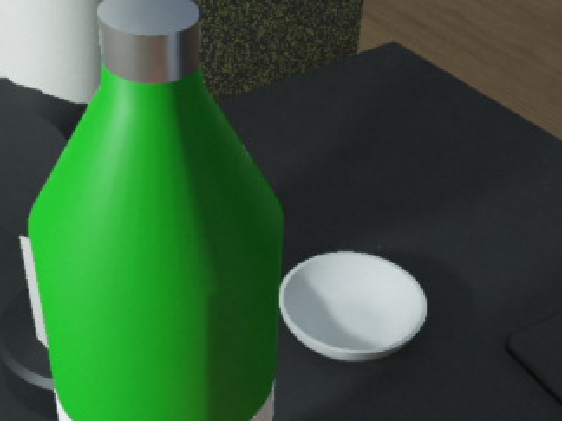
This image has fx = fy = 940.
how far past the point at (40,58) is the bowl near (352,305), depth-wise
Use cm. 20.9 cm
The bottle near (162,335) is how far from the bowl near (352,305)? Use cm. 33.9 cm
Length of the straight line joining the point at (184,290) and the point at (13,177)? Use cm. 18.8 cm
Distance from the point at (243,219) to the point at (151,165)? Use cm. 3.7 cm
Nearer to camera: the point at (385,331), or the bottle near (162,335)? the bottle near (162,335)
Looking at this photo, would you say the point at (243,219) is nearer to the camera than the point at (13,177)? yes
